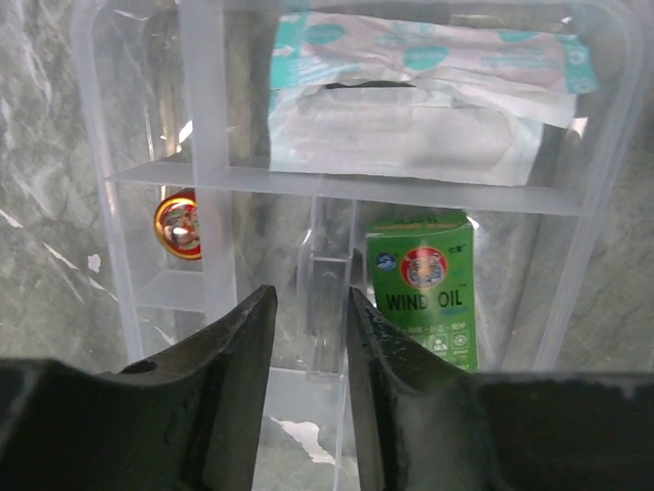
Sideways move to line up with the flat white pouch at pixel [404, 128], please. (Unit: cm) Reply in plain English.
Looks like 2.4cm right.
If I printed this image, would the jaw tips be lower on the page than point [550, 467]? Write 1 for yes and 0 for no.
0.
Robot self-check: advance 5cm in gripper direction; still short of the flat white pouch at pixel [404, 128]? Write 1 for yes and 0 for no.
0
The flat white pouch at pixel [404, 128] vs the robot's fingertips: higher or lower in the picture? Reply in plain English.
The flat white pouch at pixel [404, 128] is higher in the picture.
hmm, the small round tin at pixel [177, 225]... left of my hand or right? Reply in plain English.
Left, judging by the image.
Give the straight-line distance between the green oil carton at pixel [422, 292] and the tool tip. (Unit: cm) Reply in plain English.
It's 3.5cm.
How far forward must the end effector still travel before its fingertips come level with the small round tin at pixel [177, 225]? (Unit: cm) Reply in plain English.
Around 2.2cm to go.
